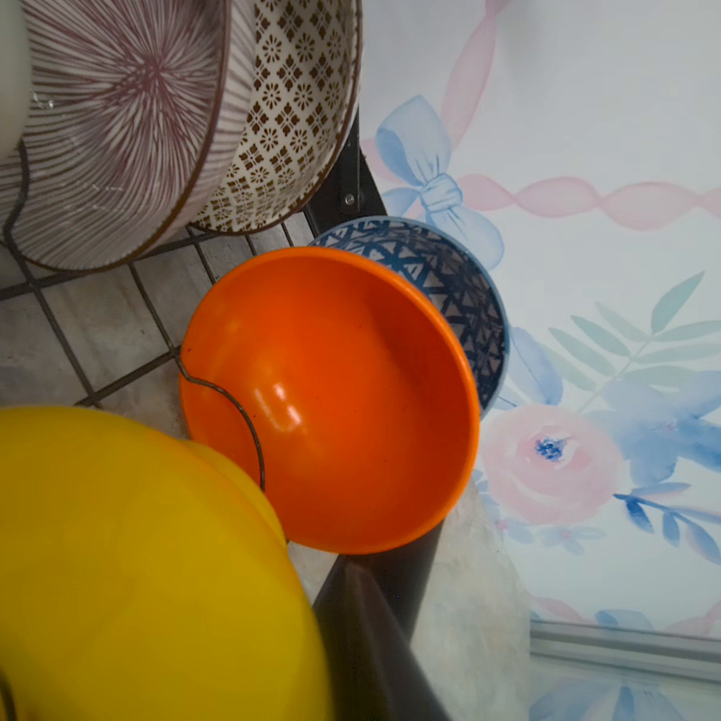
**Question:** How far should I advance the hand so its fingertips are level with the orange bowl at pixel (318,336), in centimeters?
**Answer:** Something like 8.4 centimeters.

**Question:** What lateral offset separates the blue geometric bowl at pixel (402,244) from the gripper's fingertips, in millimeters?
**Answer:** 50 millimeters right, more or less.

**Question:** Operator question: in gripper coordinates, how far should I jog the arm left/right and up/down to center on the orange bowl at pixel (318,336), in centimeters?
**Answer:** The sideways and vertical offset from the gripper's axis to the orange bowl at pixel (318,336) is 0.8 centimeters right and 2.4 centimeters up.

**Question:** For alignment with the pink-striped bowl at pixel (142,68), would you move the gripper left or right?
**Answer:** Left, judging by the image.

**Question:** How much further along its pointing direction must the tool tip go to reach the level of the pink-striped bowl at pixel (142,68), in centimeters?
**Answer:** Roughly 10.7 centimeters.

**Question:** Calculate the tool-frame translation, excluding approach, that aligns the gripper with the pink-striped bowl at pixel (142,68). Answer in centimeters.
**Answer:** The gripper should go 5.3 centimeters left and 10.9 centimeters up.

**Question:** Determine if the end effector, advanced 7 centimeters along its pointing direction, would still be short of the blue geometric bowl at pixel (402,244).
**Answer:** Yes.

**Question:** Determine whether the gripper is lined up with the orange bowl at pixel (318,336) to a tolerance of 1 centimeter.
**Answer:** No.

